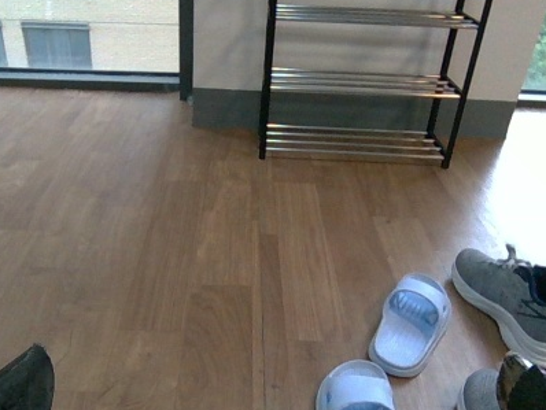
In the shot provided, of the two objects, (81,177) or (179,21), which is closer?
(81,177)

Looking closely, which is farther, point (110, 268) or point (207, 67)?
point (207, 67)

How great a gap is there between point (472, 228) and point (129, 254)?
704 millimetres

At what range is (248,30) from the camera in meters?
1.526

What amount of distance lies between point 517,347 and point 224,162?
2.694 feet

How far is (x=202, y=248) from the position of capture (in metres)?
1.050

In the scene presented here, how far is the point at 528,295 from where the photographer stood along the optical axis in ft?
2.845

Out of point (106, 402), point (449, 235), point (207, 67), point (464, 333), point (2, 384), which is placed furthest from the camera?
point (207, 67)

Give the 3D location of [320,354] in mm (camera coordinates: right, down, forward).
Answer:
(70, 224, 814)

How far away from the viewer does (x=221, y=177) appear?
1.340 meters

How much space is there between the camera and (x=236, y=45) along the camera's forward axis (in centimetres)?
154.3

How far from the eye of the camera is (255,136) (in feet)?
5.231

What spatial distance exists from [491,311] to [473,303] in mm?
39

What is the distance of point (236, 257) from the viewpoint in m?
1.032

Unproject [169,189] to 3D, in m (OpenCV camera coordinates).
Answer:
(-0.242, -0.034, 1.267)

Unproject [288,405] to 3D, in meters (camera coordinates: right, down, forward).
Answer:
(0.021, 0.270, 0.723)

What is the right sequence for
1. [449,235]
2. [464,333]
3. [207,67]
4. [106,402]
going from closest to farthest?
[106,402] → [464,333] → [449,235] → [207,67]

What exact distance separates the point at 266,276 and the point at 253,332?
0.513 feet

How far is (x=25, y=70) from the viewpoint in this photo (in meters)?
1.956

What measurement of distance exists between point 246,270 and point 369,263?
0.759 ft

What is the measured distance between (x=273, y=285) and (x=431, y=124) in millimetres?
890

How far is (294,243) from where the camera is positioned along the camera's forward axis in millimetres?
1083
